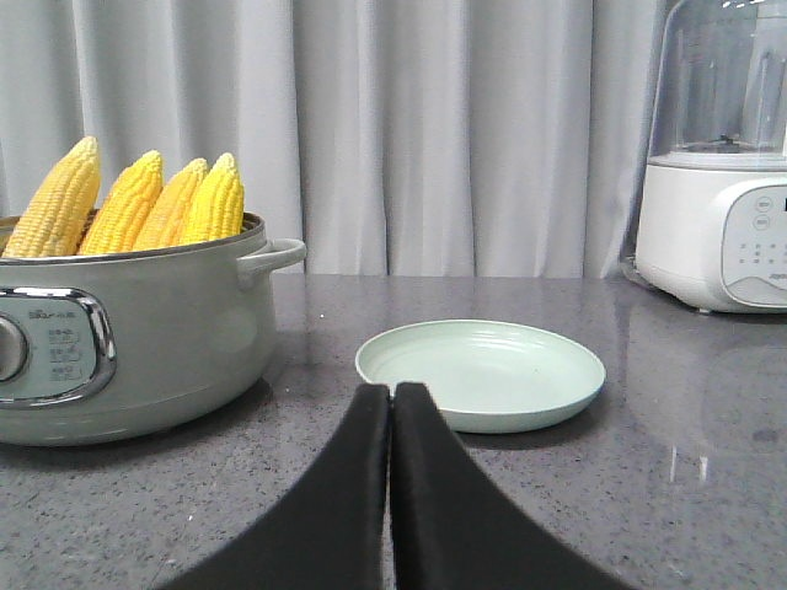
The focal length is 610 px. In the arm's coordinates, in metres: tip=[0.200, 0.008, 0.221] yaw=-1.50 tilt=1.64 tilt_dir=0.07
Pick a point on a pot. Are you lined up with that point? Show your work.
Pot: at (124, 344)
Spot straight below the gripper: below the image
Offset right in the image ≈ -0.163 m
Offset up in the image ≈ 0.241 m
Image right, in the arm's axes = (cos(yaw), sin(yaw)) = (cos(-1.50), sin(-1.50)) = (0.071, -0.997)
Image up, in the arm's axes = (-sin(yaw), cos(yaw)) = (0.997, 0.071)
Move = offset right × image right + offset up × image up = -0.163 × (0.071, -0.997) + 0.241 × (0.997, 0.071) = (0.229, 0.180) m
New position = tip + move = (0.200, 0.008) + (0.229, 0.180) = (0.429, 0.188) m
Distance to move = √(0.229² + 0.180²) = 0.291 m
Lined up (within 0.02 m)? 0.291 ≥ 0.02, so no
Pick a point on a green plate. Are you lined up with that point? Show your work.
Green plate: at (496, 375)
Spot straight below the gripper: below the image
Offset right in the image ≈ 0.085 m
Offset up in the image ≈ 0.354 m
Image right, in the arm's axes = (cos(yaw), sin(yaw)) = (cos(-1.50), sin(-1.50)) = (0.071, -0.997)
Image up, in the arm's axes = (-sin(yaw), cos(yaw)) = (0.997, 0.071)
Move = offset right × image right + offset up × image up = 0.085 × (0.071, -0.997) + 0.354 × (0.997, 0.071) = (0.359, -0.060) m
New position = tip + move = (0.200, 0.008) + (0.359, -0.060) = (0.559, -0.052) m
Distance to move = √(0.359² + (-0.060)²) = 0.364 m
Lined up (within 0.02 m)? 0.364 ≥ 0.02, so no
